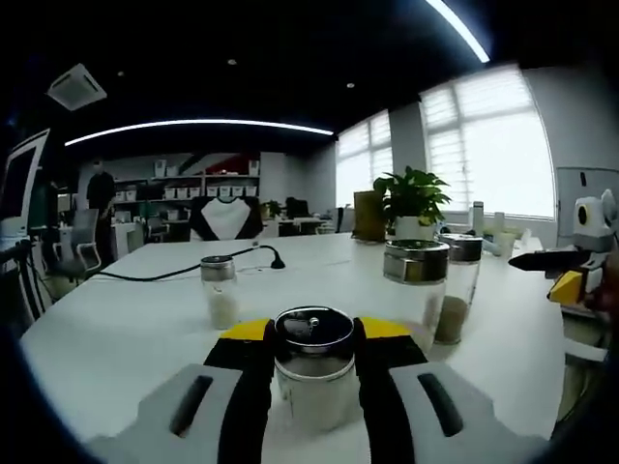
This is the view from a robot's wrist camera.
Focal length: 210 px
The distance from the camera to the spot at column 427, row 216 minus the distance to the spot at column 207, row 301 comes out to 0.62 metres.
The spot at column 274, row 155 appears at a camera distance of 5.18 metres.
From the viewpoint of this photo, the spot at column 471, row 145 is 1.79 metres away.
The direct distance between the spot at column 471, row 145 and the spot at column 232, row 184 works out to 4.91 metres.
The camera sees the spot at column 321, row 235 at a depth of 1.25 metres.
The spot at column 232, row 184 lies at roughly 4.69 metres from the camera.
